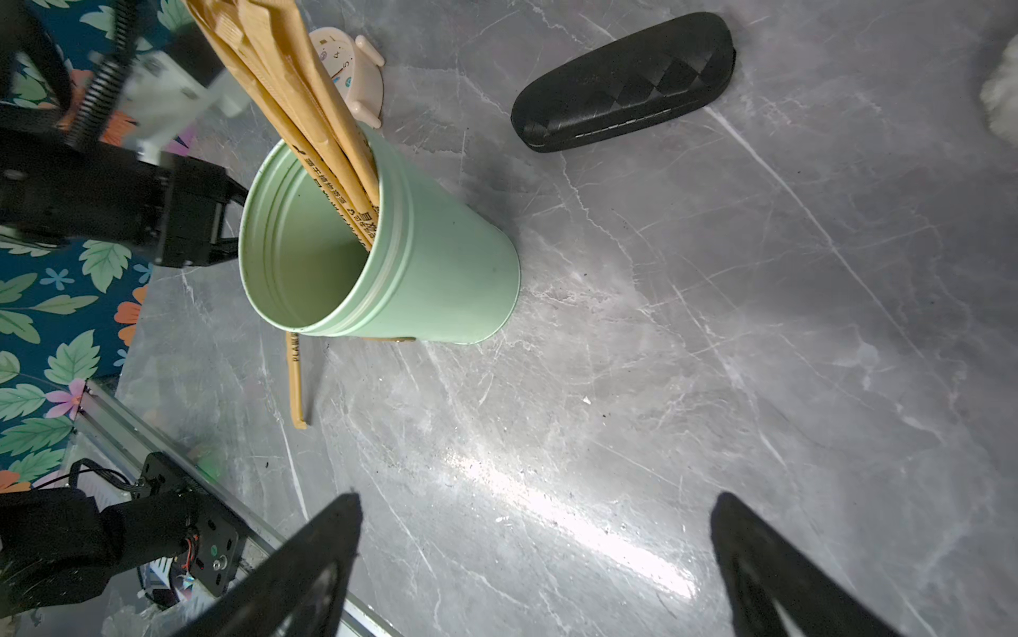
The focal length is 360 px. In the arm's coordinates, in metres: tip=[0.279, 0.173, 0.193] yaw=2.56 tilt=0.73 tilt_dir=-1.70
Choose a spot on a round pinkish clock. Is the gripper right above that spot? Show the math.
Round pinkish clock: at (353, 66)
Spot straight below the gripper: (616, 430)
Offset right in the image ≈ -0.241 m
Offset up in the image ≈ 0.324 m
Image right, in the arm's axes = (cos(yaw), sin(yaw)) = (cos(2.56), sin(2.56)) = (-0.836, 0.549)
Image up, in the arm's axes = (-sin(yaw), cos(yaw)) = (-0.549, -0.836)
Move = offset right × image right + offset up × image up = -0.241 × (-0.836, 0.549) + 0.324 × (-0.549, -0.836) = (0.024, -0.403) m
Goal = tip + move = (0.279, 0.173) + (0.024, -0.403) = (0.303, -0.230) m
Length of the move = √(0.024² + (-0.403)²) = 0.404 m
Lined up (within 0.02 m)? 0.404 ≥ 0.02, so no
